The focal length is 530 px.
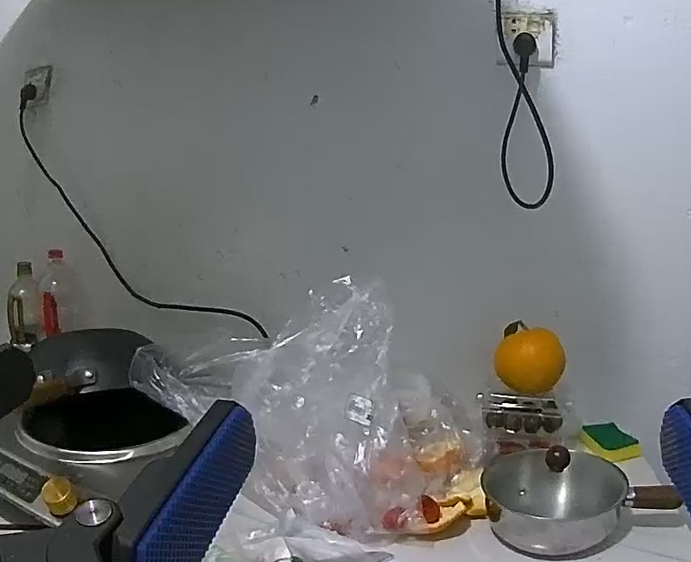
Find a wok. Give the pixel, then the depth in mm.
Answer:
(101,420), 613 mm

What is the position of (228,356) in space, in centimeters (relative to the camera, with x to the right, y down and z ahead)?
(-17.1, 10.8, 74.3)

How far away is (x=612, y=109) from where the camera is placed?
698 millimetres

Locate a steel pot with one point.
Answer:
(554, 501)

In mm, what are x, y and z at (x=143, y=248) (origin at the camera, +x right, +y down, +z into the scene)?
(-379, -55, 926)

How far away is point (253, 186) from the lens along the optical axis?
0.86 meters

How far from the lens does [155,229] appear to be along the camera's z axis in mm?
915

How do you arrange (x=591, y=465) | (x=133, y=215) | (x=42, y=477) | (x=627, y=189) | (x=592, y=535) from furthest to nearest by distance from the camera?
1. (x=133, y=215)
2. (x=627, y=189)
3. (x=591, y=465)
4. (x=42, y=477)
5. (x=592, y=535)

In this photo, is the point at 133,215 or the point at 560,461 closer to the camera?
the point at 560,461

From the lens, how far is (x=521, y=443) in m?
0.67

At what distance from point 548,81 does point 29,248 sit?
1.08 m

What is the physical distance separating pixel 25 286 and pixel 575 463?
101.1cm

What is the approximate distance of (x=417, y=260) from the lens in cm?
80.2

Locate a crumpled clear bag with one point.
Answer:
(337, 402)

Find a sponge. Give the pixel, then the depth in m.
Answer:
[610,439], 0.697 m

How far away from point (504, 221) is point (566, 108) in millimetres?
201

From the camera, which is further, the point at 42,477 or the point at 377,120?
the point at 377,120

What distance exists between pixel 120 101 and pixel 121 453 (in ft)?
2.18

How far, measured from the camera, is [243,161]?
0.86m

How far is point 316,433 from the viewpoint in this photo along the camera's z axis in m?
0.56

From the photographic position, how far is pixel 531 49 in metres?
0.70
